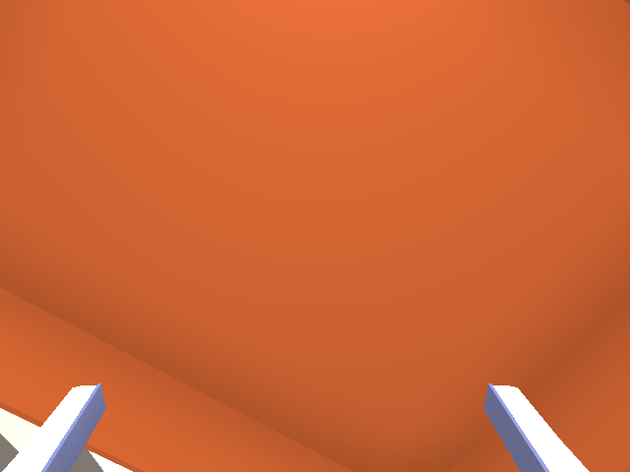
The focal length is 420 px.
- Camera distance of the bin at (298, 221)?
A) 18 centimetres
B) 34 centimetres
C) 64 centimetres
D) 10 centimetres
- A
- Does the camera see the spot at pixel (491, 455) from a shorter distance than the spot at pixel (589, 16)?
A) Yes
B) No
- B
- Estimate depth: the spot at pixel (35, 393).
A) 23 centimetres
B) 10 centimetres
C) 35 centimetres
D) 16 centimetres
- D
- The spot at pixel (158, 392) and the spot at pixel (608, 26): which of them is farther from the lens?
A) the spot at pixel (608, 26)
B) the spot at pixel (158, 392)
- B
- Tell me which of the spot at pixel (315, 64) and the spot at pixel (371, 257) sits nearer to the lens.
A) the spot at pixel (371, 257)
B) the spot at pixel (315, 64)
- B
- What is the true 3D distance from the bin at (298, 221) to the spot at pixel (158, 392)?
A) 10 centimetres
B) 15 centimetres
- A
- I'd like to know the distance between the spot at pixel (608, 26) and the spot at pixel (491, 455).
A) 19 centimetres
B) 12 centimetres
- A
